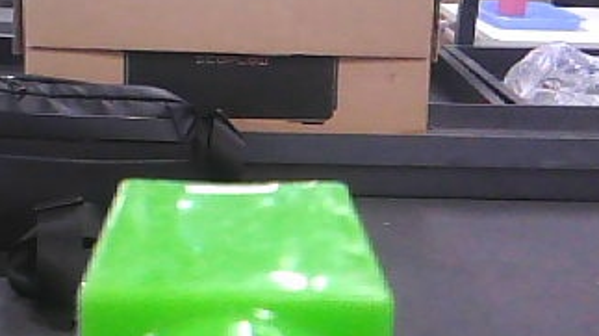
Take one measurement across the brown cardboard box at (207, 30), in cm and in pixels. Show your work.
Physical size ~ 44.6 cm
Endpoints: (22, 25), (432, 37)
Apparent size = sqrt((432 - 22)**2 + (37 - 25)**2) = 410 px
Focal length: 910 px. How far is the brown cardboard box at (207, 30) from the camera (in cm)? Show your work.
Distance from the camera = focal length * physical size / apparent size = 910 * 44.6 / 410 = 99.0 cm
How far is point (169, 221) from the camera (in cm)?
9.9
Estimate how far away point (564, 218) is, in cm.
100.0
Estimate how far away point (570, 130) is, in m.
1.261
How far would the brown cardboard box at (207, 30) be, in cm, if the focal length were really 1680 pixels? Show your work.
Distance from the camera = focal length * physical size / apparent size = 1680 * 44.6 / 410 = 182.8 cm
